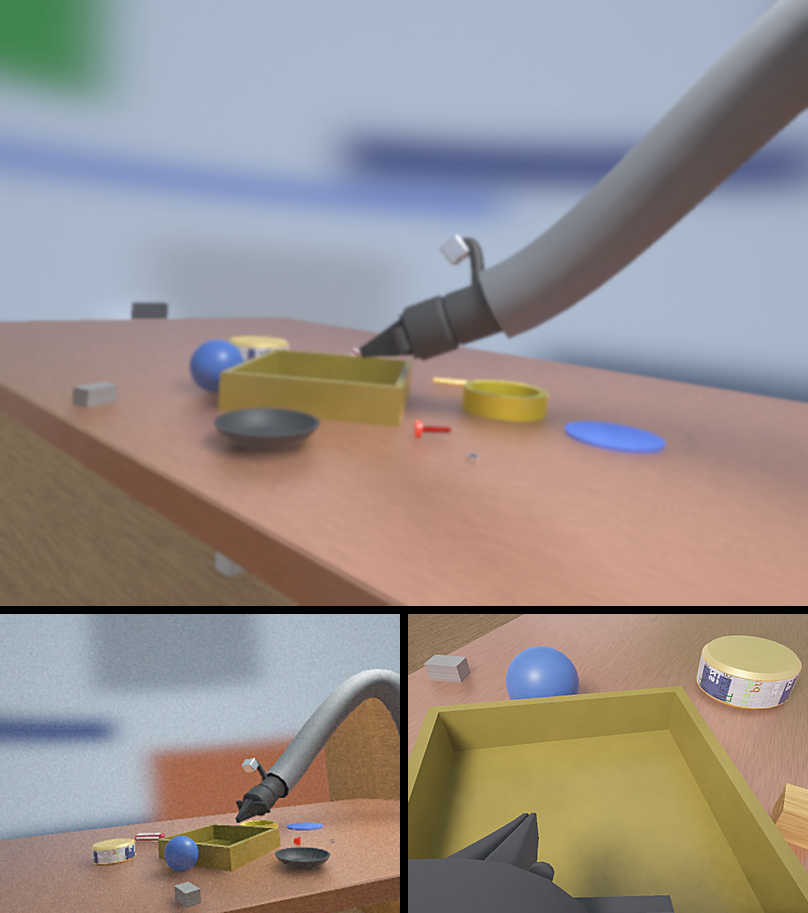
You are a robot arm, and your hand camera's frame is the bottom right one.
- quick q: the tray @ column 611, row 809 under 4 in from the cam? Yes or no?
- No.
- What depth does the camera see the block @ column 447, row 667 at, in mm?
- 309 mm.
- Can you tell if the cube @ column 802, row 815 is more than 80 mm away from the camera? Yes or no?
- Yes.
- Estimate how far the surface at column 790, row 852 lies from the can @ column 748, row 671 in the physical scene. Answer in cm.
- 17 cm.
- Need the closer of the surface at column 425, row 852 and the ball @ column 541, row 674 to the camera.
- The surface at column 425, row 852.
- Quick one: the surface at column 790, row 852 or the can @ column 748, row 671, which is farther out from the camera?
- The can @ column 748, row 671.
